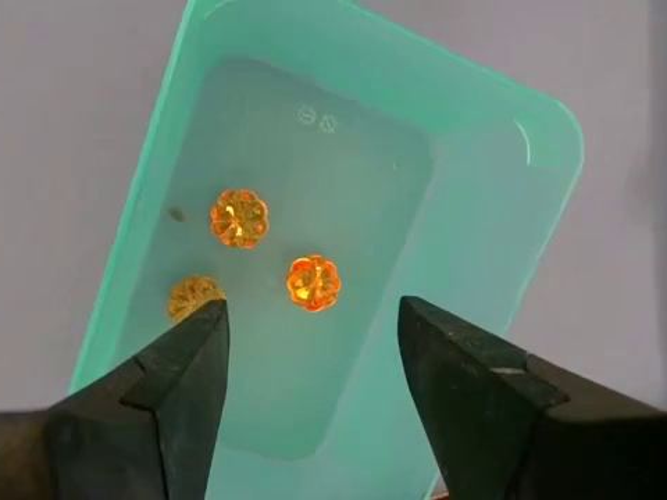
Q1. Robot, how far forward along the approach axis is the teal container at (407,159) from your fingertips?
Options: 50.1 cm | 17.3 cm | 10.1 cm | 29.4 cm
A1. 10.1 cm

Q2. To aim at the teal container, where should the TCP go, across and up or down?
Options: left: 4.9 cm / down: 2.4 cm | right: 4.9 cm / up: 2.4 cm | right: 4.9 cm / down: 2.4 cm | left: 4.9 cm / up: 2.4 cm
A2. right: 4.9 cm / up: 2.4 cm

